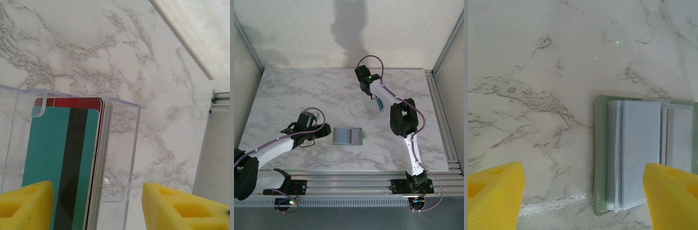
Q: Current distance from fingertips to the credit cards at (66,160)?
A: ~0.022 m
